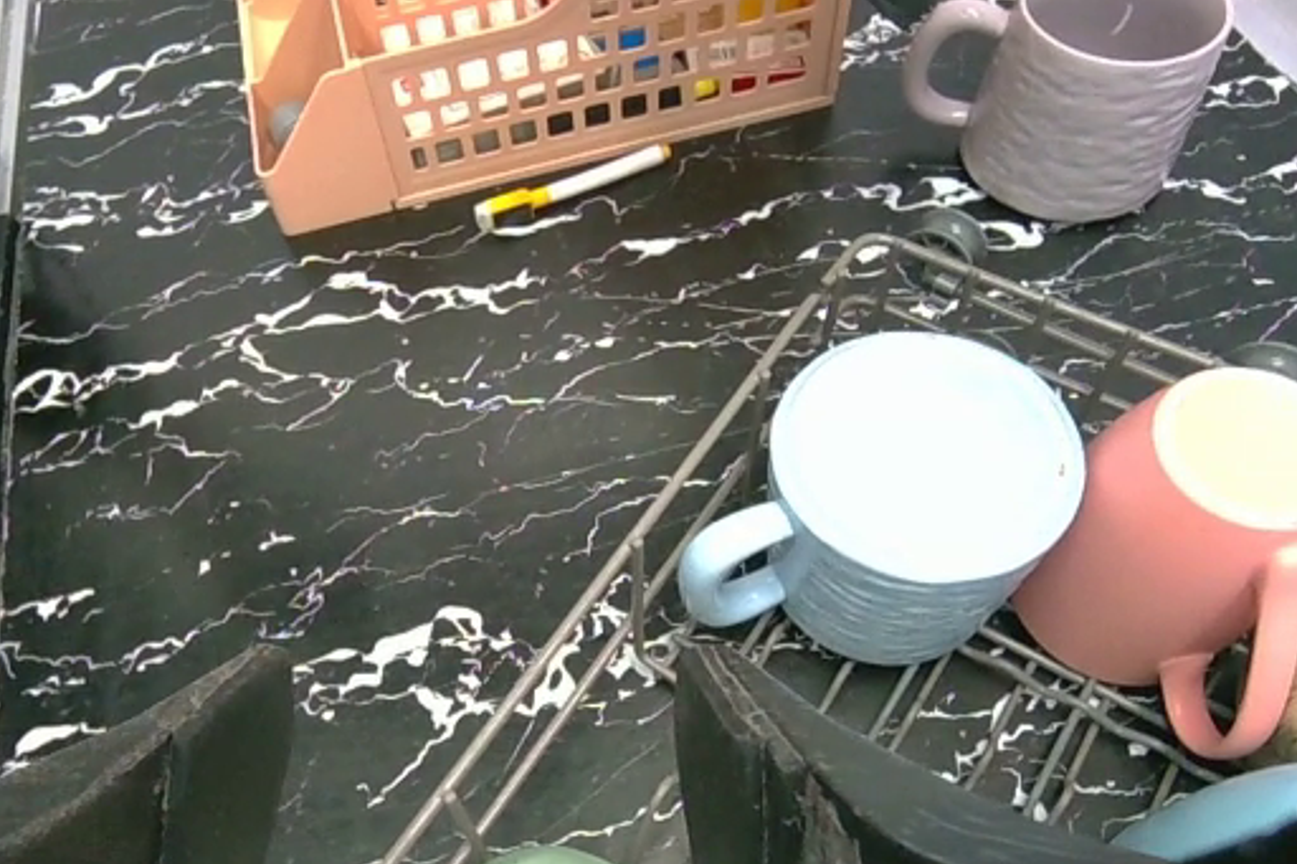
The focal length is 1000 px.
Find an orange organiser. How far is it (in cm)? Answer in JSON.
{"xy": [538, 49], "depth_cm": 49.6}
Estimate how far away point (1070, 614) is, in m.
0.353
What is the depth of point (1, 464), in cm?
50.0
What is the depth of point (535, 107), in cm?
52.5
